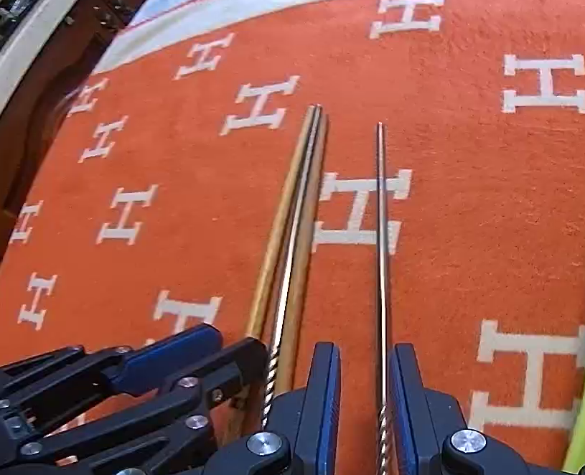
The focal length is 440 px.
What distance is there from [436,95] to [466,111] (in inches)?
0.85

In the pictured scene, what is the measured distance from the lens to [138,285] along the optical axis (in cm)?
26.2

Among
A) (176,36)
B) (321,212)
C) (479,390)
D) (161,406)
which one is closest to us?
(161,406)

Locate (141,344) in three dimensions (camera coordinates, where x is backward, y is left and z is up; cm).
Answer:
(-24.1, 8.9, -6.1)

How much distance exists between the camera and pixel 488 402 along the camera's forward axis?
5.73 inches

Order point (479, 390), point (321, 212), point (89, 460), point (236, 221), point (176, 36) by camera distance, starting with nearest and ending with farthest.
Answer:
point (89, 460), point (479, 390), point (321, 212), point (236, 221), point (176, 36)

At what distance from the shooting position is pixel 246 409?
0.190 m

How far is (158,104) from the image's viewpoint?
1.139 feet

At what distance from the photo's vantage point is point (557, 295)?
14.9cm

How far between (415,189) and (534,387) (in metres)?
0.105

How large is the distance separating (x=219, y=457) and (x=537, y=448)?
0.396ft

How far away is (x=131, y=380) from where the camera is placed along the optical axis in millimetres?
170

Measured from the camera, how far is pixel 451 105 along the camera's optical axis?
212mm

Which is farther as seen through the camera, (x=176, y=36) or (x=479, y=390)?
(x=176, y=36)

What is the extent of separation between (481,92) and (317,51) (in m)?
0.121

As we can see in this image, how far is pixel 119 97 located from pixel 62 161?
8.5 centimetres

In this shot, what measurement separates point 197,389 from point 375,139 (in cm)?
15.2

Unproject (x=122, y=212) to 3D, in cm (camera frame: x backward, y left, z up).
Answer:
(-30.3, 12.4, 1.9)

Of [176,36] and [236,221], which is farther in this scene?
[176,36]

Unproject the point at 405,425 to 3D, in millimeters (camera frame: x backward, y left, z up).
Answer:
(-84, -23, -40)

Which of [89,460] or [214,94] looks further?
[214,94]

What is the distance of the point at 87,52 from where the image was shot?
570 millimetres

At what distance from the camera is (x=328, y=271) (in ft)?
0.666
